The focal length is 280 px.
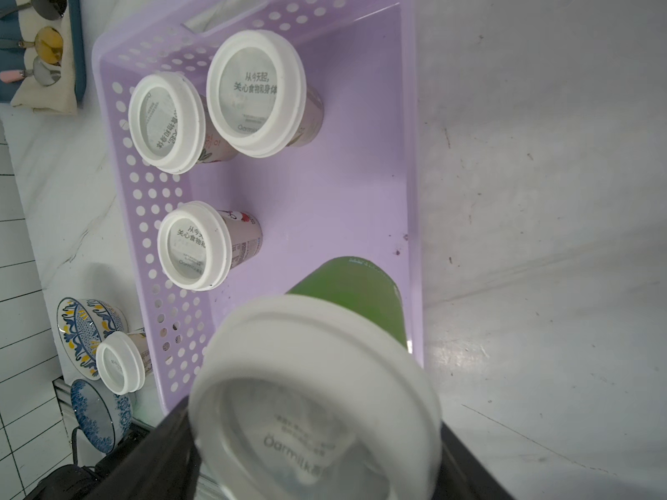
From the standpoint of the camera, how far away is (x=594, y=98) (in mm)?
185

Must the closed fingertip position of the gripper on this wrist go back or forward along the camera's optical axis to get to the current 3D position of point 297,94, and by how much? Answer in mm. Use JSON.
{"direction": "forward", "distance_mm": 75}

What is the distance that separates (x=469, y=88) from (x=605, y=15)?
69 millimetres

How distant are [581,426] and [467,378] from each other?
7.4 cm

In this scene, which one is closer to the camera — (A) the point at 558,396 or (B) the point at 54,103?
(A) the point at 558,396

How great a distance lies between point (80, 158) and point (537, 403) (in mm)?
591

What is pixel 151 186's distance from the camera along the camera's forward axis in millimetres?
258

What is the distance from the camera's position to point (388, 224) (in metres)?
0.237

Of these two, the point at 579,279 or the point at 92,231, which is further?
the point at 92,231

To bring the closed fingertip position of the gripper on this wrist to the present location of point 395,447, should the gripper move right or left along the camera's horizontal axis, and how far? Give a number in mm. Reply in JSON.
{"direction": "right", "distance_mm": 23}

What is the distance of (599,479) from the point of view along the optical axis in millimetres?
226

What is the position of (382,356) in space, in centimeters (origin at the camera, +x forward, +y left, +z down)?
(6.6, -1.1, 2.3)

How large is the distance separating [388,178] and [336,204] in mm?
48

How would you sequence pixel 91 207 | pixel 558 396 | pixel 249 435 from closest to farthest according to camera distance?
pixel 249 435
pixel 558 396
pixel 91 207

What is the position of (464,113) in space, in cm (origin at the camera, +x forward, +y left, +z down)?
(20.7, -9.0, -8.9)

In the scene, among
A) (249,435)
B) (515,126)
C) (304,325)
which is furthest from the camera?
(515,126)

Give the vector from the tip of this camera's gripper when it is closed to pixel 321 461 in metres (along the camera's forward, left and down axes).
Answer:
(-0.011, -0.006, 0.008)

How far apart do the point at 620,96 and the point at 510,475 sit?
26.4 cm

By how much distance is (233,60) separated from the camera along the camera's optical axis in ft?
0.572

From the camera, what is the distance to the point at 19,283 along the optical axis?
1.609 ft

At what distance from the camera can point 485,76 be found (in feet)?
0.653

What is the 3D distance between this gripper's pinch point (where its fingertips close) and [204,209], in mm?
176

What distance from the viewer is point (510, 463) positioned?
245 millimetres

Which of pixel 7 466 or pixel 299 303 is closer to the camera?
pixel 299 303

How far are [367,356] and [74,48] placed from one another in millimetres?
496

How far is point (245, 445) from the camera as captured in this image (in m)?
0.086

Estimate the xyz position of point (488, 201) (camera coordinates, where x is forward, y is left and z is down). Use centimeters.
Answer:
(21.3, -10.9, -3.2)
